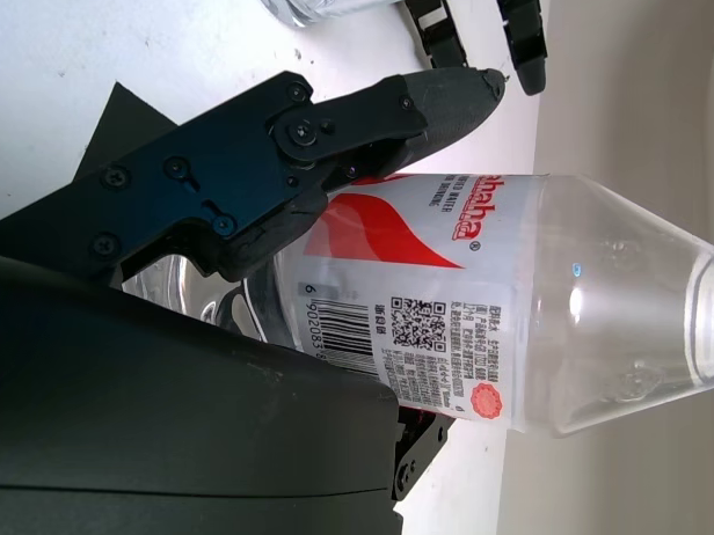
Query: Relative to the camera, is pixel x=183, y=29 nearer than pixel x=103, y=151?
a: Yes b: No
Result: b
Query: How far back from the lens is pixel x=130, y=368?
a: 1.2 in b: 2.1 in
Result: b
Query: Quick one: pixel x=183, y=424 or pixel x=282, y=152, which is farther out from the camera?
a: pixel x=282, y=152 b: pixel x=183, y=424
Result: a
Query: From the camera, how far is pixel x=267, y=49?
a: 5.0 in b: 25.1 in c: 8.5 in d: 14.6 in
Result: c
